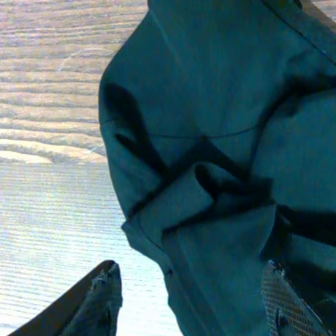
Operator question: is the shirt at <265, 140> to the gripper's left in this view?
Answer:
no
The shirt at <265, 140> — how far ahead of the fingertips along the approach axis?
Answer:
13.8 cm
